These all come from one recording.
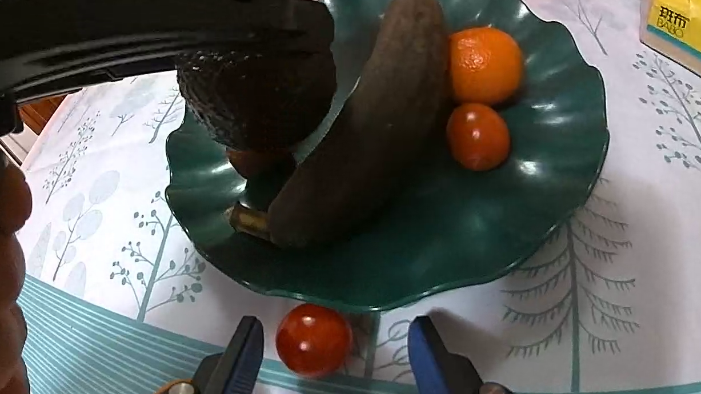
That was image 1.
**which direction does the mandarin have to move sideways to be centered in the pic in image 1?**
left

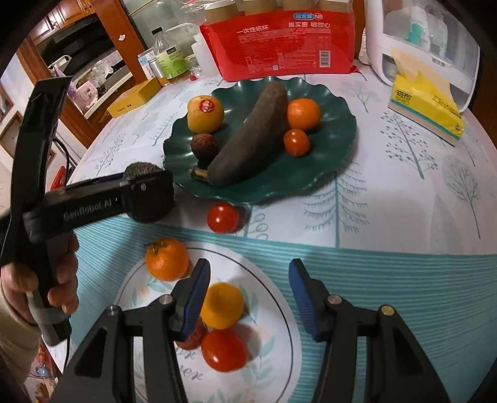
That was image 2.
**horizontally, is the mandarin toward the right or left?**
left

